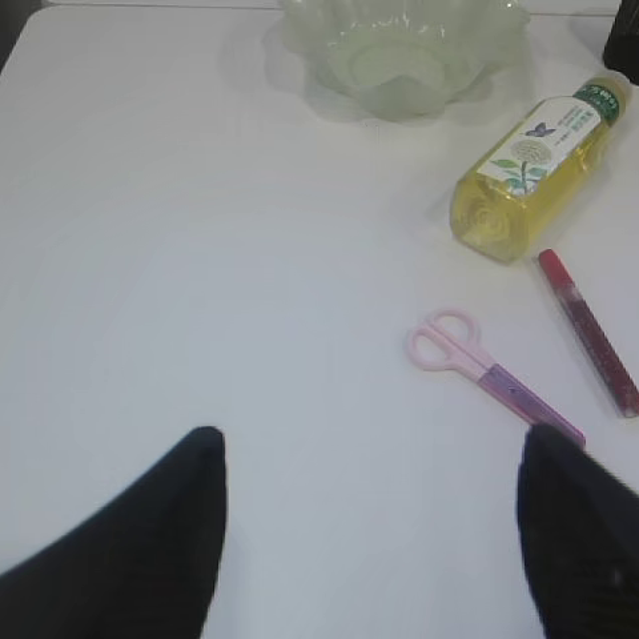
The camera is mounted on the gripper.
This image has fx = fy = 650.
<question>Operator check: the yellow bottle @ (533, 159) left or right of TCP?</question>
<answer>Right</answer>
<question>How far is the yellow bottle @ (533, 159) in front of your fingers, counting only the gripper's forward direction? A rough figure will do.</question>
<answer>About 0.35 m</answer>
